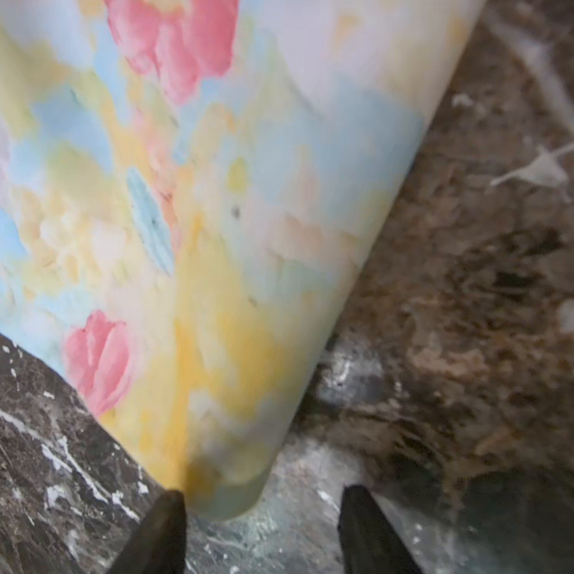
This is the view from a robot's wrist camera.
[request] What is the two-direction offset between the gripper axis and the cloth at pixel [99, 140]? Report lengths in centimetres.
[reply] 4.4 left, 7.3 up
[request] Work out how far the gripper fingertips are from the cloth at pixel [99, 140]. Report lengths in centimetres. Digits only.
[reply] 9.9
